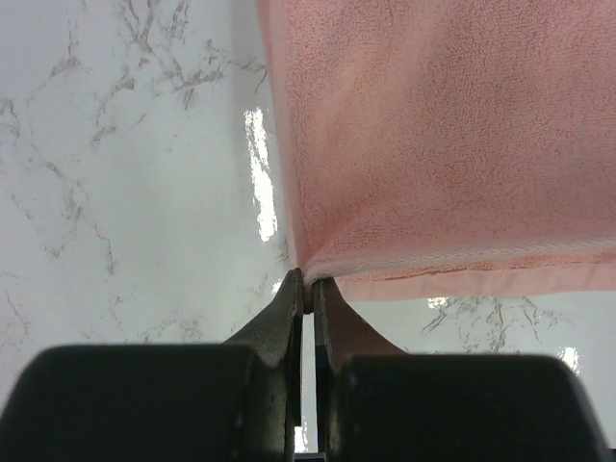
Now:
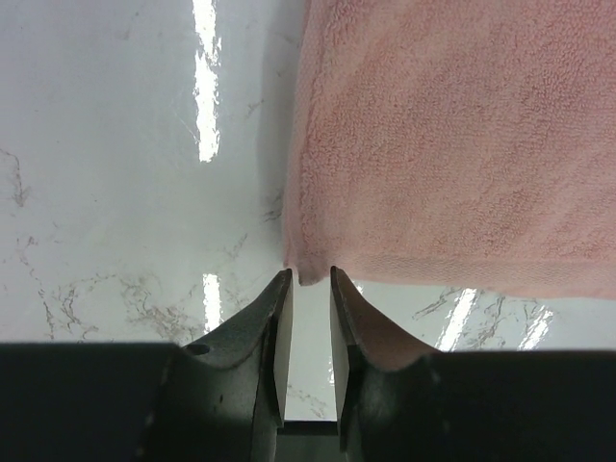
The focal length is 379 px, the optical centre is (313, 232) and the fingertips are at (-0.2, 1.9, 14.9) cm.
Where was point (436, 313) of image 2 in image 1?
[441, 327]
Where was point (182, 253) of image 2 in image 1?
[222, 296]
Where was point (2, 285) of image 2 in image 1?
[100, 337]
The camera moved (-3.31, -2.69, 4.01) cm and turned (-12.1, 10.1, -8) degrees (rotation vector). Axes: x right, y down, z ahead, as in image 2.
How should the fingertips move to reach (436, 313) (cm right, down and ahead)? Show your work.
In image 1: (441, 327)
Lens distortion: small
Without the rotation = (441, 327) rotated by (12.1, -10.1, 8) degrees = (359, 254)
Disparity in x = 359 - 436 = -77 px
Pixels from centre = 359 - 313 = 46 px
Depth = (focal length * move right - pixels from centre * move ahead) / disparity = (379 * (-3.31) - 46 * 4.01) / (-77) = (-1254.49 - 184.46) / (-77) = -1438.95 / (-77) = 18.7 cm
Right of the camera = (x - centre x) * depth / focal length = (436 - 313) * 18.7 / 379 = 6.1 cm
Down from the camera = (y - centre y) * depth / focal length = (313 - 232) * 18.7 / 379 = 4.0 cm
Offset = (right, down, depth) - fingertips = (6.1, 4.0, 18.7) - (-0.2, 1.9, 14.9) = (6.3, 2.1, 3.8) cm
Between the fingers? no
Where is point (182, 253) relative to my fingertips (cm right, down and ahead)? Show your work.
In image 1: (222, 296)
Lens distortion: small
Without the rotation = (222, 296) rotated by (12.1, -10.1, 8) degrees = (146, 198)
Disparity in y = 198 - 253 = -55 px
Pixels from centre = 198 - 232 = -34 px
Depth = (focal length * move down - pixels from centre * move ahead) / disparity = (379 * (-2.69) - (-34) * 4.01) / (-55) = (-1019.51 - (-136.34)) / (-55) = -883.17 / (-55) = 16.1 cm
Right of the camera = (x - centre x) * depth / focal length = (182 - 313) * 16.1 / 379 = -5.6 cm
Down from the camera = (y - centre y) * depth / focal length = (253 - 232) * 16.1 / 379 = 0.9 cm
Offset = (right, down, depth) - fingertips = (-5.6, 0.9, 16.1) - (-0.2, 1.9, 14.9) = (-5.4, -1.0, 1.2) cm
Between the fingers? no
